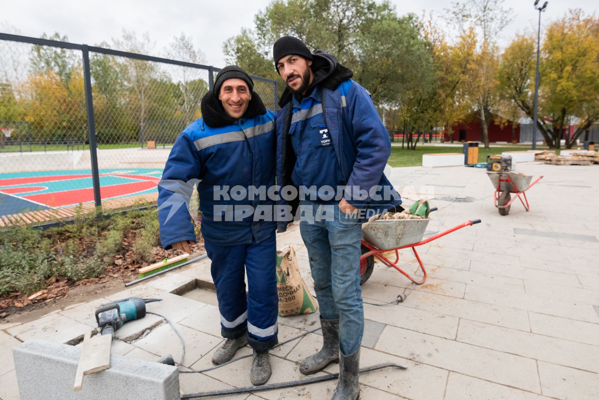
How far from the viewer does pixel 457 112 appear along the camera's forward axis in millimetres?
27405

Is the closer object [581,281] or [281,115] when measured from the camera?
[281,115]

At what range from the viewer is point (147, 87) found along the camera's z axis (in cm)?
620

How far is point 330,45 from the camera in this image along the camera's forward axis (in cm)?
2321

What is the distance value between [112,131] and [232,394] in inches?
190

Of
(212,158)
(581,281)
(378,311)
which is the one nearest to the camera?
(212,158)

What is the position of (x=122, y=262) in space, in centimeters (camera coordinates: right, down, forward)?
(-198, 69, 407)

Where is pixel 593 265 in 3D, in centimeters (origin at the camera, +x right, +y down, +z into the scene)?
(321, 71, 412)

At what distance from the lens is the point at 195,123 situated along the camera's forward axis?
2.22 metres

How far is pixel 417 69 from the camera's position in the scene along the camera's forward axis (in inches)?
955

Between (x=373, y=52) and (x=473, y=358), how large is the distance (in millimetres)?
24075

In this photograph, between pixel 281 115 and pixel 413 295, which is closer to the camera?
pixel 281 115

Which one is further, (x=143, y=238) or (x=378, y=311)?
(x=143, y=238)

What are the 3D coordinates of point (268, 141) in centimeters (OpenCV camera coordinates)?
(-19, -36, 228)

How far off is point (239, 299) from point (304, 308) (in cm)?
75

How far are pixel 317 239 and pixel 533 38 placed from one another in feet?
107

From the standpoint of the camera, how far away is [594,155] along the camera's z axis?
55.6ft

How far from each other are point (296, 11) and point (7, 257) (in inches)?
959

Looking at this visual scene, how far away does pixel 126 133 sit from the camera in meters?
5.90

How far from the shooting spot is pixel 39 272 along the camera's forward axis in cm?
348

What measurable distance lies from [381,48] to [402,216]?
74.5 feet

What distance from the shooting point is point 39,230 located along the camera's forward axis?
14.3 feet

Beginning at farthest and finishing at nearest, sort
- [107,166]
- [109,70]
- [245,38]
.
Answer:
1. [245,38]
2. [107,166]
3. [109,70]
